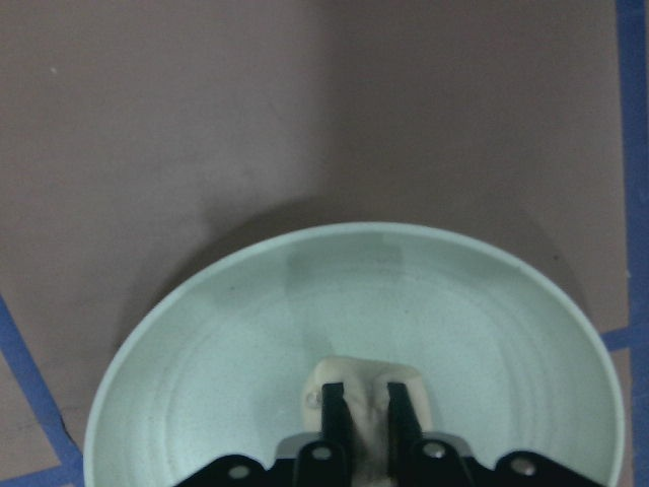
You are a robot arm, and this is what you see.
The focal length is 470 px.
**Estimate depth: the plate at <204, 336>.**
0.174 meters

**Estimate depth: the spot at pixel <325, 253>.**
0.161 meters

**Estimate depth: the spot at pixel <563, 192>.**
0.173 meters

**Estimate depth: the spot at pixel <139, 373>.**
0.166 meters

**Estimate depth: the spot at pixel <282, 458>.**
0.119 meters

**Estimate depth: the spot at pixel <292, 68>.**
0.155 meters

